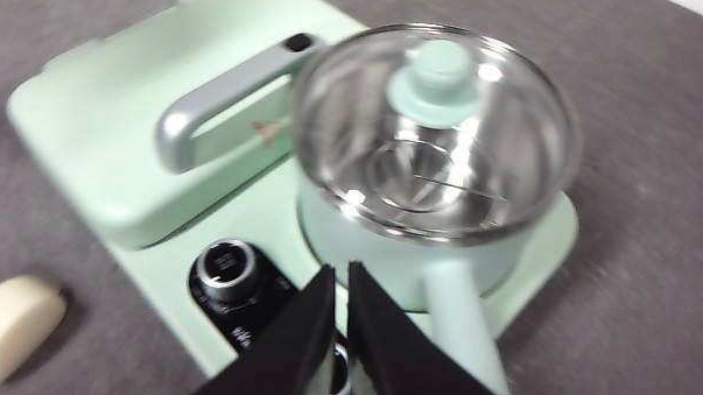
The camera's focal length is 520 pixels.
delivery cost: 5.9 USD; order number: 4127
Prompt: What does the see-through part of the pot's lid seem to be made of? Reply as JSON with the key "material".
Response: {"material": "glass"}

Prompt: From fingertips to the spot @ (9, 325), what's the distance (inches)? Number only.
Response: 11.6

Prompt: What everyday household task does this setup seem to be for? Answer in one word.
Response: Cooking

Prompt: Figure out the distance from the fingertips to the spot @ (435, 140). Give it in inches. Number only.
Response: 7.6

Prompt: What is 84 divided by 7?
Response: It is 12.

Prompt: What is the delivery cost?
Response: The delivery cost is 5.9 USD.

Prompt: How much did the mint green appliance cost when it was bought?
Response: The photo doesn't show what the appliance cost, so I can't tell.

